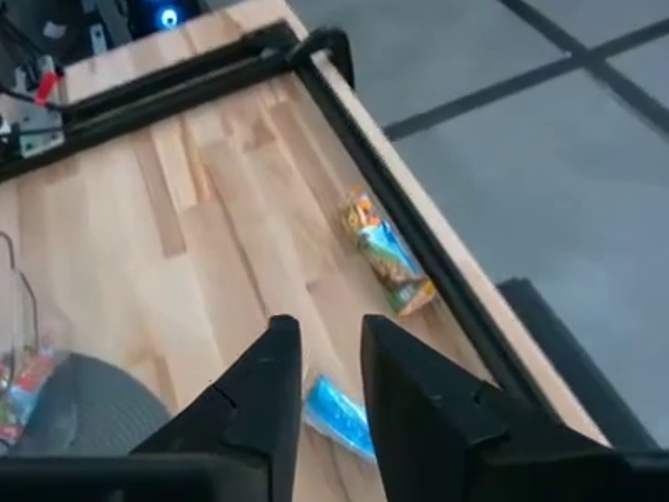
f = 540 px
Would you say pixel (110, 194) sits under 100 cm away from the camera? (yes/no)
yes
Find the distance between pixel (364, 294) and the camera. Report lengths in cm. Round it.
46 cm
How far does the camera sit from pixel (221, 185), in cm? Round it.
55 cm
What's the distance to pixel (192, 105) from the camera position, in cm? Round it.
63 cm
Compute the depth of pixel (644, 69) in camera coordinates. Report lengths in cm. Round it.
182 cm
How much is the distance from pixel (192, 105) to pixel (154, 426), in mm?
380 mm
